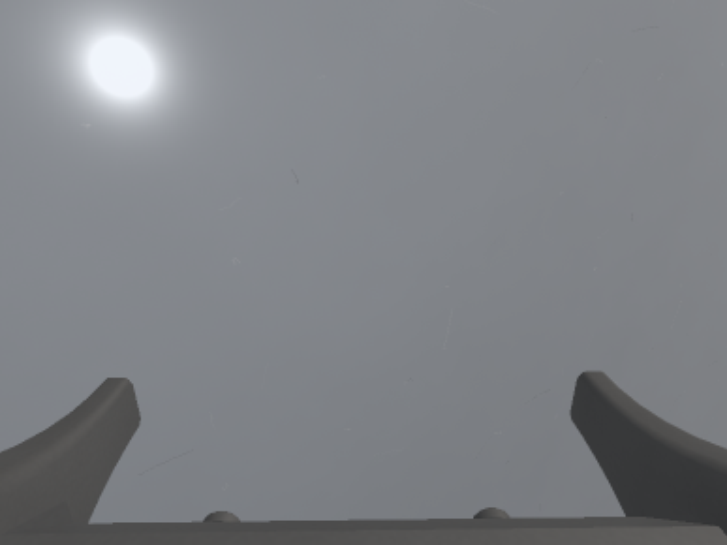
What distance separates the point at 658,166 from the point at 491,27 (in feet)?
0.498

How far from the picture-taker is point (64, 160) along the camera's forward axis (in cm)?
12.1

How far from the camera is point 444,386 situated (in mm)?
229

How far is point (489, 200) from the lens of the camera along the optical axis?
0.660 feet

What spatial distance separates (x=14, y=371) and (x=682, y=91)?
34.0 centimetres

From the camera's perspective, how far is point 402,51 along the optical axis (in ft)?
0.514

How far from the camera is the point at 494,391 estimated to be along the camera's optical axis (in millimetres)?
251

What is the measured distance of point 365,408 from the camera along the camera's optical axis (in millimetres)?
209

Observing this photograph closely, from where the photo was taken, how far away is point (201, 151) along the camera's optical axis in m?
0.137

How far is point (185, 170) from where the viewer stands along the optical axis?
137 mm

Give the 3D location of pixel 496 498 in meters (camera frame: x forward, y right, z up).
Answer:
(0.288, 0.086, -0.145)

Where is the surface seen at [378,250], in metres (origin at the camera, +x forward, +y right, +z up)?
(0.182, 0.006, 0.010)

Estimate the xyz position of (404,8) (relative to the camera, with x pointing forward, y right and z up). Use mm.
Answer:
(151, 15, 99)

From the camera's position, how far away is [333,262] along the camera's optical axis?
17.4 cm
